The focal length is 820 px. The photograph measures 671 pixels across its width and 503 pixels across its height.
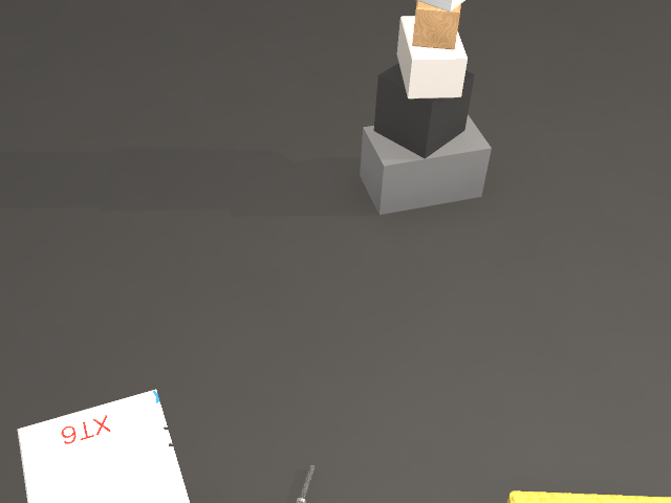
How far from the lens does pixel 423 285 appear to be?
637 mm

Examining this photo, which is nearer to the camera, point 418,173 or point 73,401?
point 73,401

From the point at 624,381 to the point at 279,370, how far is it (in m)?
0.239

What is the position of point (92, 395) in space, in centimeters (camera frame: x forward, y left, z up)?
(55.2, 16.6, -9.8)

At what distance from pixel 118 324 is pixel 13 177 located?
209 mm

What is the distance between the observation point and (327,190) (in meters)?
0.715

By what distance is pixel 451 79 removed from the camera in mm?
619

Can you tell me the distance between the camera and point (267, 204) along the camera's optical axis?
2.292ft

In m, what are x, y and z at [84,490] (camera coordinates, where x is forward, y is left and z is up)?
(0.358, 0.111, -0.106)

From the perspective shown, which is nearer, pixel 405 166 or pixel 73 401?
pixel 73 401

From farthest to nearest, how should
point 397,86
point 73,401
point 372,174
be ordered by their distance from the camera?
point 372,174, point 397,86, point 73,401

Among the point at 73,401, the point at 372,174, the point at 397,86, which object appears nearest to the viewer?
the point at 73,401

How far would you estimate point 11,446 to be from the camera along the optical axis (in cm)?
52.1

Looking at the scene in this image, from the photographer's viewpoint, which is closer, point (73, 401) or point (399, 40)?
point (73, 401)

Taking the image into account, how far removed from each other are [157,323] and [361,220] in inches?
7.60

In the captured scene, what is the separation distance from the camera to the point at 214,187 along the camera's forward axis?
2.340ft

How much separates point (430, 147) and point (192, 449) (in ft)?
0.993

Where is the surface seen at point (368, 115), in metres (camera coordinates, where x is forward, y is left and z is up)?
(0.796, -0.032, 0.131)

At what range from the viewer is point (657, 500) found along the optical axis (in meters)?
0.476

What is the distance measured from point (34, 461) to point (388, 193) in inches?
15.28

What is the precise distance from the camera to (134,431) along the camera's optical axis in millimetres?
381

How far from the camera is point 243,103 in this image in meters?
0.806

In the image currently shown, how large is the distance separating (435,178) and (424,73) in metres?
0.101
